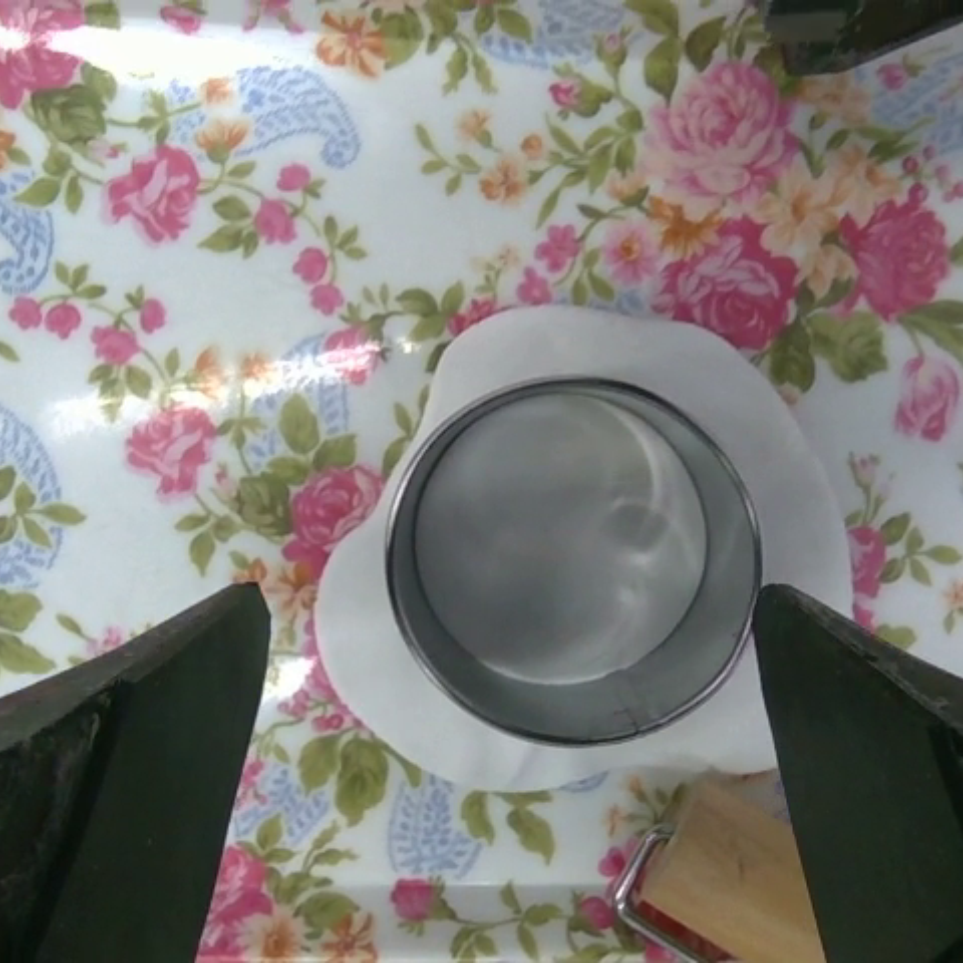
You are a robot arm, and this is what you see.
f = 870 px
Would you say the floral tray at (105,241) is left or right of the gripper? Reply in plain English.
Left, judging by the image.
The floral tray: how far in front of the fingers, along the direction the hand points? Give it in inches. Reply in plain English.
Something like 3.0 in.
